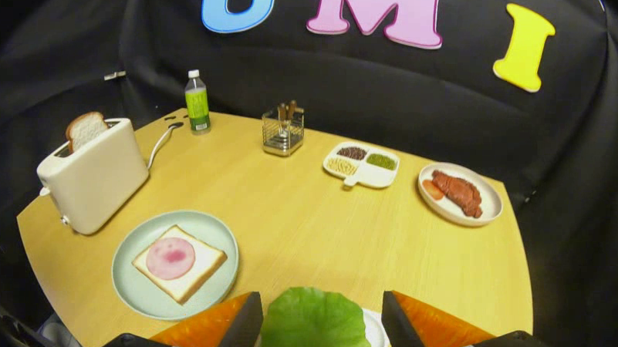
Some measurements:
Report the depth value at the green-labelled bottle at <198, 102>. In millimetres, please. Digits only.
638
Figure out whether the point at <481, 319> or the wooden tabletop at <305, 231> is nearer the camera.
point at <481, 319>
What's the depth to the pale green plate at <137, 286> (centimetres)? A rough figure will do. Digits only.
26
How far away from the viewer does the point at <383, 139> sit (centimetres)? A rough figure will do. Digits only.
70
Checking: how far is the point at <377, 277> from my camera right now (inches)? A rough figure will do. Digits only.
12
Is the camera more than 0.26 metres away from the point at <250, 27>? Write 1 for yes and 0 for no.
1
